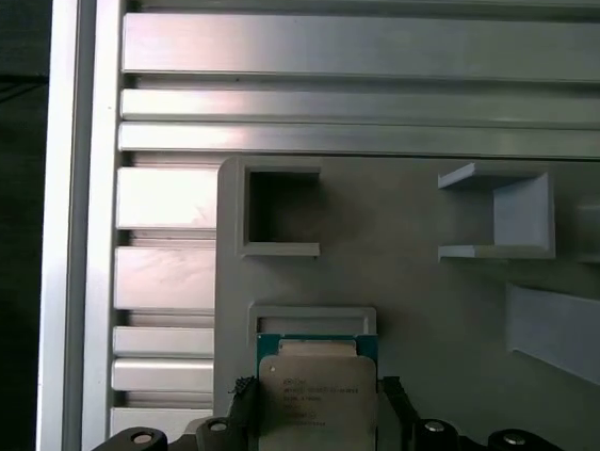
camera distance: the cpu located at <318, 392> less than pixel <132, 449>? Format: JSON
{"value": false}
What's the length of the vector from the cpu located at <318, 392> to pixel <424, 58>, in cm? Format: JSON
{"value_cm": 17.0}
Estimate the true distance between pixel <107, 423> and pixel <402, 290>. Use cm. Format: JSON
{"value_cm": 16.0}
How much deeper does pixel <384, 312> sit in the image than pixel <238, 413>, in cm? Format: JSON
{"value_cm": 7.7}
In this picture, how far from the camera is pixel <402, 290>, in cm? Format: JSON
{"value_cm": 20.5}
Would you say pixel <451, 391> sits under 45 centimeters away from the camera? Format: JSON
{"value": true}
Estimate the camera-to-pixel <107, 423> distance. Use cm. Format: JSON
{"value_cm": 20.5}
